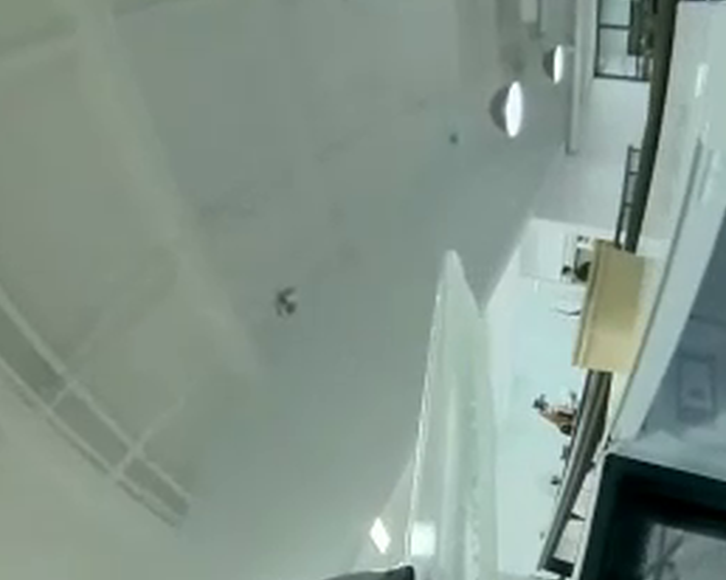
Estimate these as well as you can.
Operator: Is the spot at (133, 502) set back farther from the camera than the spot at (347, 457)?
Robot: no
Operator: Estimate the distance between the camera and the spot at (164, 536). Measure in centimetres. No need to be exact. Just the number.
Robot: 259
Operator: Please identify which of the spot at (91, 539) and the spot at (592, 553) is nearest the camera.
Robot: spot at (592, 553)
